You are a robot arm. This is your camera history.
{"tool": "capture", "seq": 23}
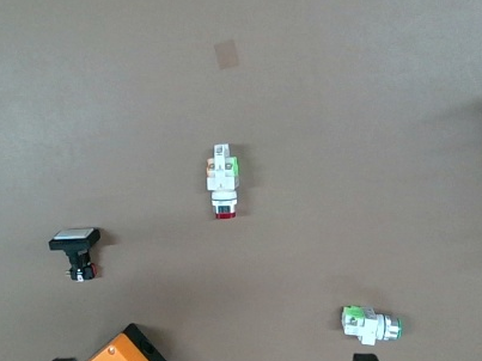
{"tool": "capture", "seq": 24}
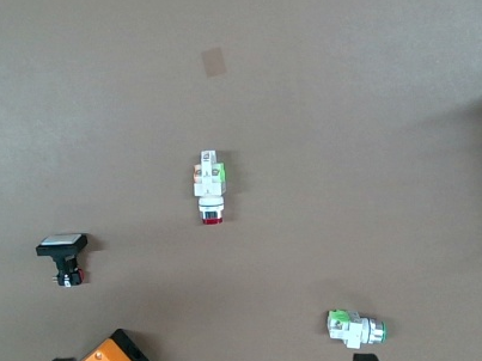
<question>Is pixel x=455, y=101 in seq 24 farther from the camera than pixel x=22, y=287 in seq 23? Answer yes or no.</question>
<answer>No.</answer>
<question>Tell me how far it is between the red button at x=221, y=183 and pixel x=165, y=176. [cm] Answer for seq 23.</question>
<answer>8.3</answer>
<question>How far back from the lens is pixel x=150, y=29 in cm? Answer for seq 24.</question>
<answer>53.7</answer>
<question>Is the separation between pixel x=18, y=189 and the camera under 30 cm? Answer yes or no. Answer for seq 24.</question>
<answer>No.</answer>
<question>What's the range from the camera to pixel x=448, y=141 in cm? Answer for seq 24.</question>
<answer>51.6</answer>
